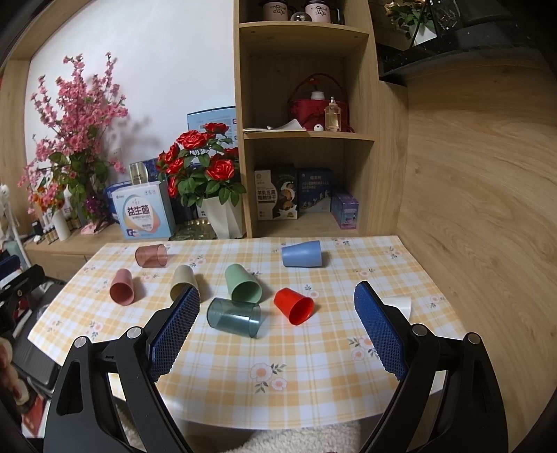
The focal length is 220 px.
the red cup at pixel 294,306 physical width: 5.7 centimetres
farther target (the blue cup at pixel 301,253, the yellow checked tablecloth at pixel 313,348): The blue cup
